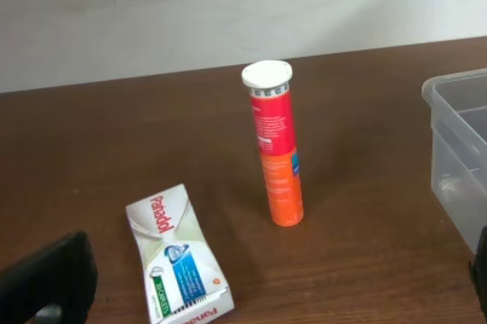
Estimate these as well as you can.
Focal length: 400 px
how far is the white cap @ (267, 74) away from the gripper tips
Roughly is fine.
182 millimeters.
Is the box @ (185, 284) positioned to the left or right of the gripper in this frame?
Going by the photo, left.
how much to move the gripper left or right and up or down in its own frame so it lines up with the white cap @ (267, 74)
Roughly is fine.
It's 14 millimeters left and 23 millimeters down in the gripper's frame.
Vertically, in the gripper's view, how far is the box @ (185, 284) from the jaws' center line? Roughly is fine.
Should be 137 millimeters down.
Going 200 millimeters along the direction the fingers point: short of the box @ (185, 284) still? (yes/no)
No
